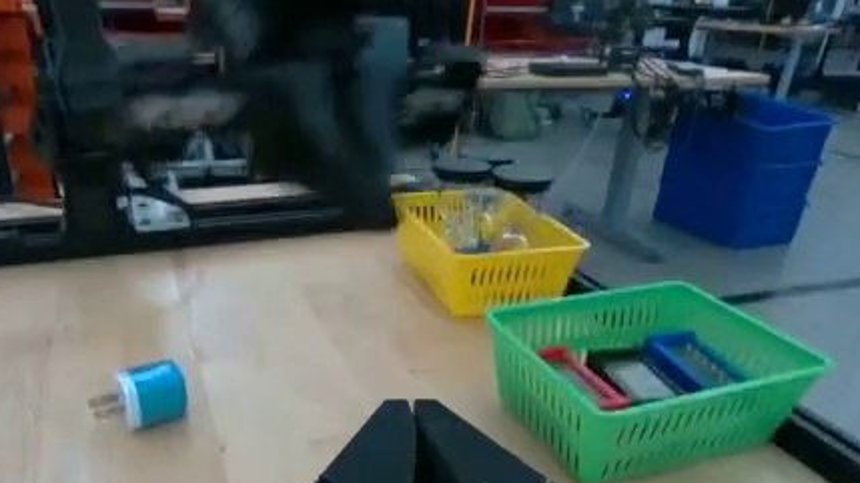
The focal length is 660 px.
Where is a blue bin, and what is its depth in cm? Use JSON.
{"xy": [740, 163], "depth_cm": 261.6}
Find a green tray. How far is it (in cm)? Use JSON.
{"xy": [644, 439], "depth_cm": 31.7}
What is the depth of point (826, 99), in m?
4.902
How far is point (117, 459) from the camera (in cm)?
34.7
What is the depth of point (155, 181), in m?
0.640
